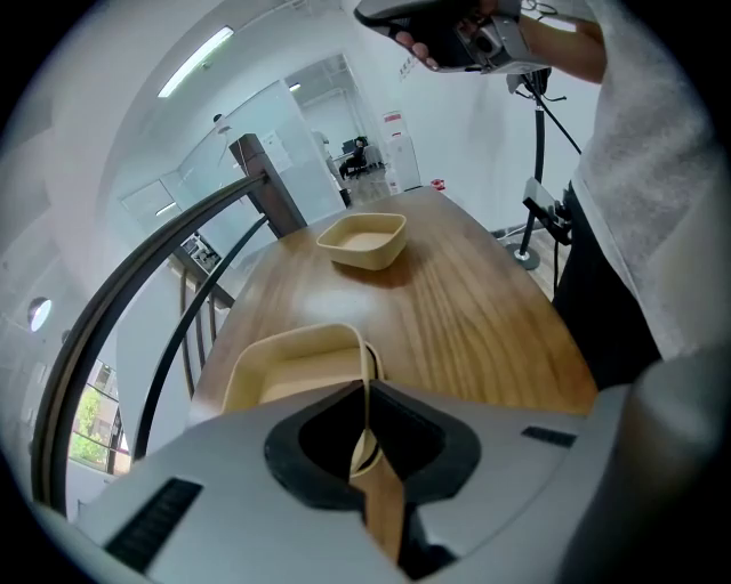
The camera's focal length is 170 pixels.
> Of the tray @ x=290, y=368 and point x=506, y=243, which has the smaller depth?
tray @ x=290, y=368
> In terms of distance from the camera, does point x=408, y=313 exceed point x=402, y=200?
Nope
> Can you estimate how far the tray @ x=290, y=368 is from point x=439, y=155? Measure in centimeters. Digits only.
186.5
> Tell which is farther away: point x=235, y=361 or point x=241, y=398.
point x=235, y=361
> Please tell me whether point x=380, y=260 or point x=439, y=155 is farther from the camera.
point x=439, y=155
